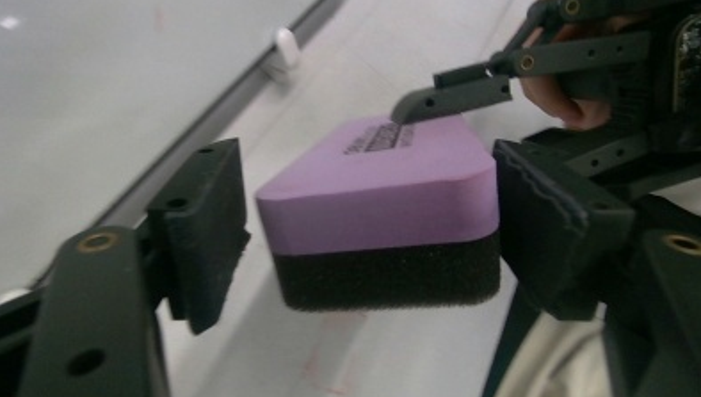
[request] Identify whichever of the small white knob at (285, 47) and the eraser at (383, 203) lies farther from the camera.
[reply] The small white knob
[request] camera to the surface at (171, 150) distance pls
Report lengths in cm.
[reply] 17.2 centimetres
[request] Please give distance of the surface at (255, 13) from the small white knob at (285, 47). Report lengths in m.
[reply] 0.024 metres
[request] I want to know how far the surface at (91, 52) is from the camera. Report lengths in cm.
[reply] 13.2 centimetres
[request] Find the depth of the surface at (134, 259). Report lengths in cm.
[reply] 7.0 centimetres
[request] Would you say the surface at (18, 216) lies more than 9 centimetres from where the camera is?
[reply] Yes
